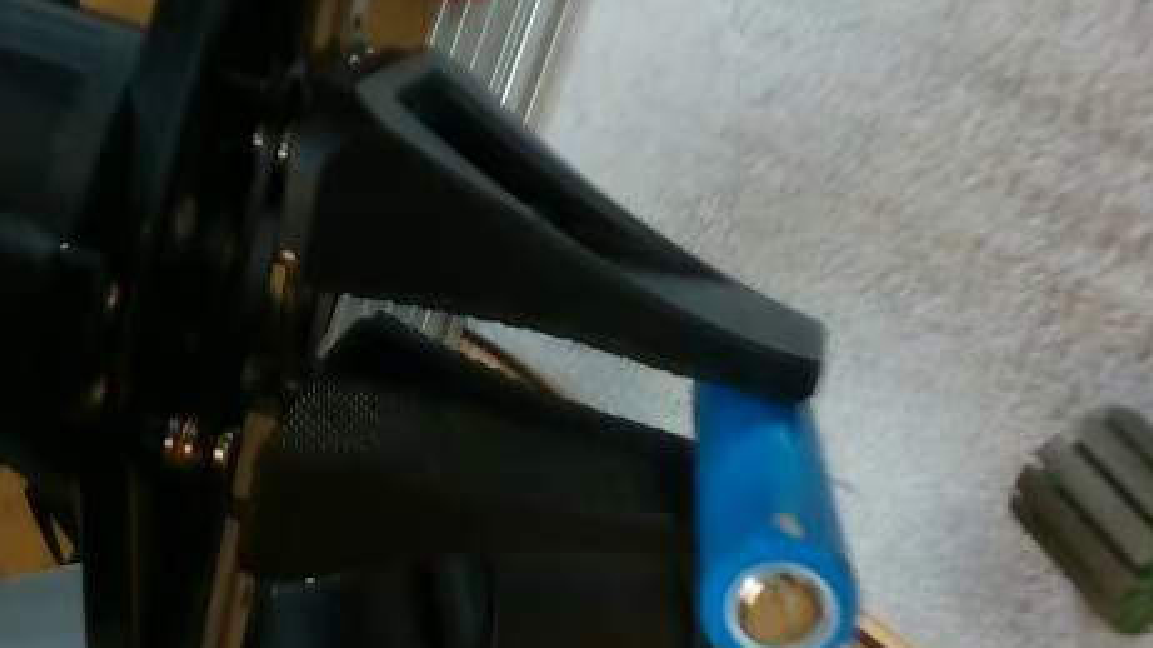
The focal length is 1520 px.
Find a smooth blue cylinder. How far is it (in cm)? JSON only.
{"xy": [766, 504], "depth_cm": 18.4}
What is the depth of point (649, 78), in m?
0.571
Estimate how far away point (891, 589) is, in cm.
45.3
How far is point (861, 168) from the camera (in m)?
0.482
